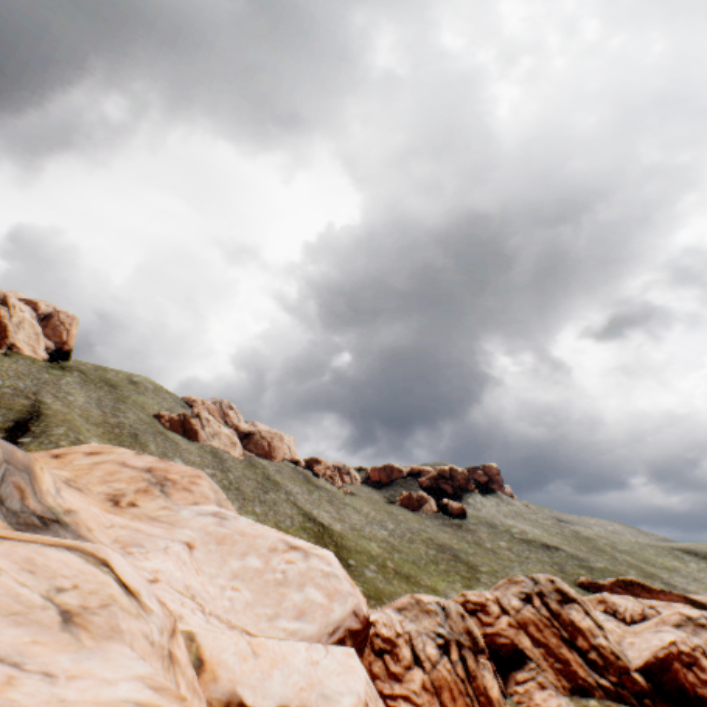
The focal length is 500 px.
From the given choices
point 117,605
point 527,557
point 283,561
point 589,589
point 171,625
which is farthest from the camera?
point 527,557

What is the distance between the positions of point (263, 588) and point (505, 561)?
68.3 m

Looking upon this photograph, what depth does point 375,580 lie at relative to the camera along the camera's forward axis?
195 feet

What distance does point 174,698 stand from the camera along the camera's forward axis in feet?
18.3

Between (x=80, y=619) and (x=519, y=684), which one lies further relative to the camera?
(x=519, y=684)

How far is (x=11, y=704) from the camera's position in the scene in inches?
181

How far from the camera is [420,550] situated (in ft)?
245

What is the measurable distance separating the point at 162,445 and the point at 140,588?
76.5 metres

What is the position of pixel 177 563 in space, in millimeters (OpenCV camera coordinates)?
(-5794, 6797, 16892)

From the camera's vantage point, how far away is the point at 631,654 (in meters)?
50.6

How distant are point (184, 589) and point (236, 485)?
63.2m

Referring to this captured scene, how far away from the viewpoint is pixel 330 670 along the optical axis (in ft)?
41.0

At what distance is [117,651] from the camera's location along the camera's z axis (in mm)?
6230

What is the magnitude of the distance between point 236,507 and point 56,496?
180ft

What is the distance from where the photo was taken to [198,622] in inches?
536

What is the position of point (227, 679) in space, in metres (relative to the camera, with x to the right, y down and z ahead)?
(-2.55, 6.47, 10.58)

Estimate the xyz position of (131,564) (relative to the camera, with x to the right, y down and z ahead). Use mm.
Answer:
(-4320, 4043, 9947)

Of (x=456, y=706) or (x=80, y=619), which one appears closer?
(x=80, y=619)

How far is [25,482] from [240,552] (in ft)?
26.3

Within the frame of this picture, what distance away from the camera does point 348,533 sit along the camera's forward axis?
71.4 m

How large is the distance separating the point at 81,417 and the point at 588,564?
8125cm

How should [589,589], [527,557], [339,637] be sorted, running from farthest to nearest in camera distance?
[527,557]
[589,589]
[339,637]

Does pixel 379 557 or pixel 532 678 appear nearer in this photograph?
pixel 532 678
